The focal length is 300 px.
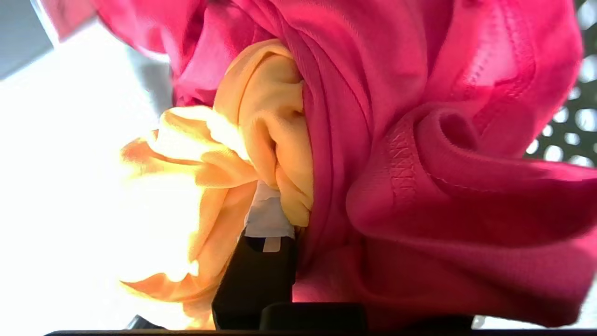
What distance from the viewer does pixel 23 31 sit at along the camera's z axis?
0.405 metres

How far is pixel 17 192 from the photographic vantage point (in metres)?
0.612

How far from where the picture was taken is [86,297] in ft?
2.285

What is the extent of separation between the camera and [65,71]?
1.667ft

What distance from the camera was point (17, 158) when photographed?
0.582 metres

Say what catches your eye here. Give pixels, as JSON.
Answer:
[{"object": "clothes", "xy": [373, 140]}]

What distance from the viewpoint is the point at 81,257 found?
655mm
